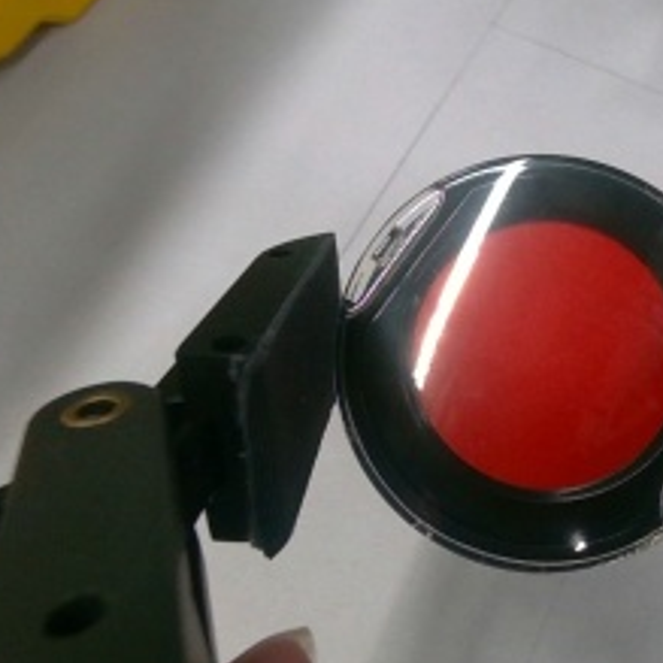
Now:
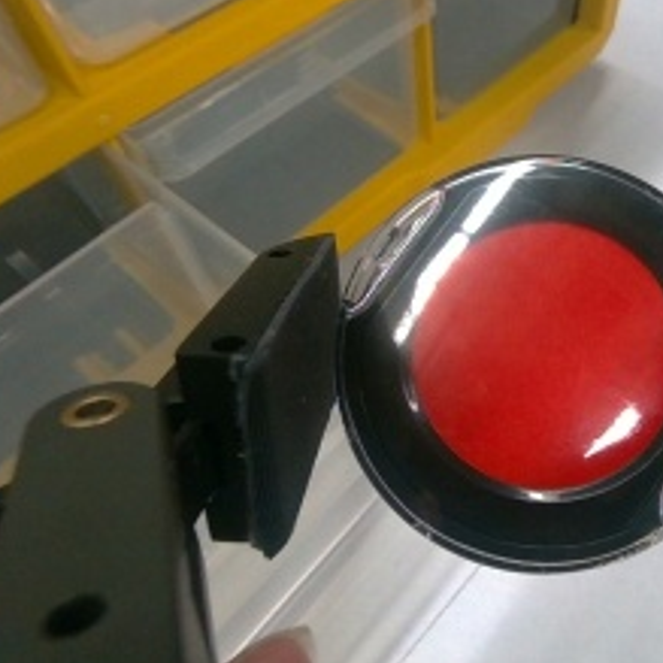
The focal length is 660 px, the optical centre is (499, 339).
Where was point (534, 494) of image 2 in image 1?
moved
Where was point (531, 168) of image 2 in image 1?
moved
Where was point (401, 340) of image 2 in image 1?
moved
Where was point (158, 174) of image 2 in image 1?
out of view
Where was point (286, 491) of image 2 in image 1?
on the gripper
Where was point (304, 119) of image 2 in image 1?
out of view
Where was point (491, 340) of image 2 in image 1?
moved
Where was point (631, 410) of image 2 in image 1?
moved
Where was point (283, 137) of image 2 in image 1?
out of view
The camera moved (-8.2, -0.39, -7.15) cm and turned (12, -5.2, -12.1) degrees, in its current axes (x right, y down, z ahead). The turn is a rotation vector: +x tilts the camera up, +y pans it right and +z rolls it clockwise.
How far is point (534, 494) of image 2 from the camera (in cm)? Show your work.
Match in image 1: it moved, so can't triangulate
Depth ≈ 8.9 cm
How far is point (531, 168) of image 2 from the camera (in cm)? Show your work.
Match in image 1: it moved, so can't triangulate
Depth ≈ 9.4 cm
